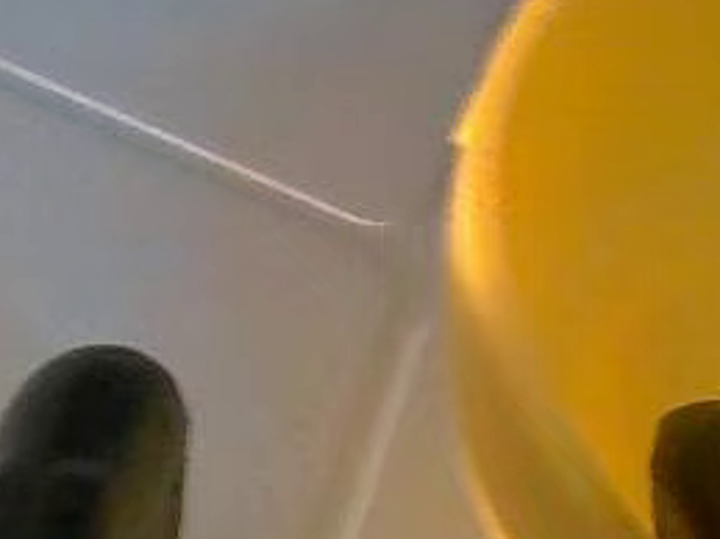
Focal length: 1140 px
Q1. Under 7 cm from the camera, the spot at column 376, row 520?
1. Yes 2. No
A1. 2

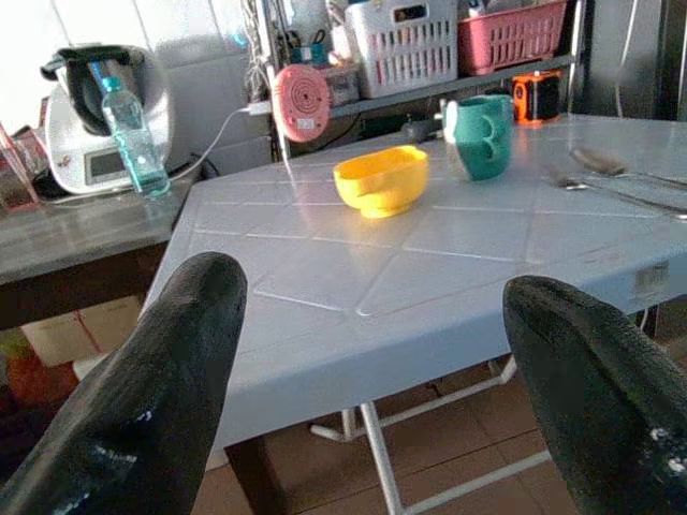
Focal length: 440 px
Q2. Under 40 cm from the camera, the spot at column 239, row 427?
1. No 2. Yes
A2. 2

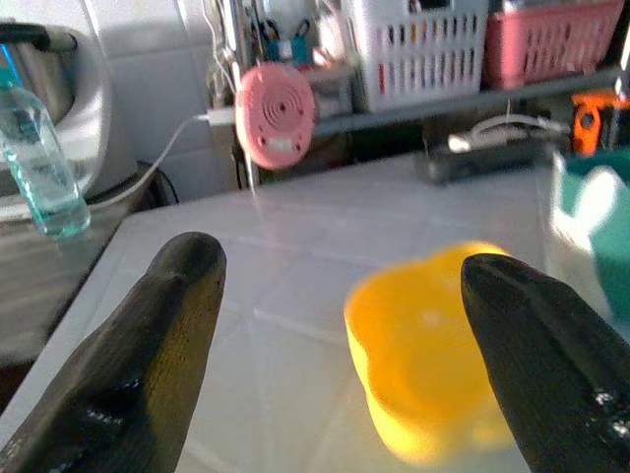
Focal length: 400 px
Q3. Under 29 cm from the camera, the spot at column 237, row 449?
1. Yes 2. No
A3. 1

